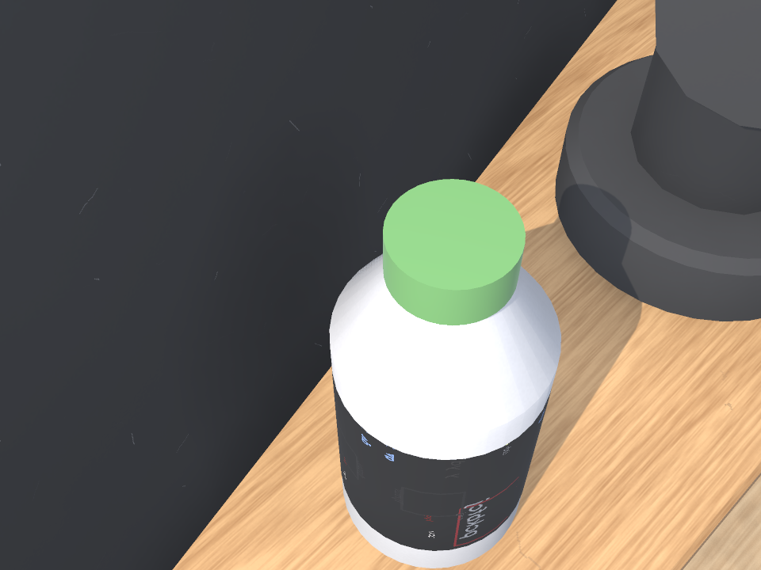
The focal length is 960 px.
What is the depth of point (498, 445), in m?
0.23
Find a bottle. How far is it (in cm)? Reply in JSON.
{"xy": [441, 376], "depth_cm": 21.0}
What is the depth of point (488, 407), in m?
0.21
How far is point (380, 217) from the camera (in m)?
0.30
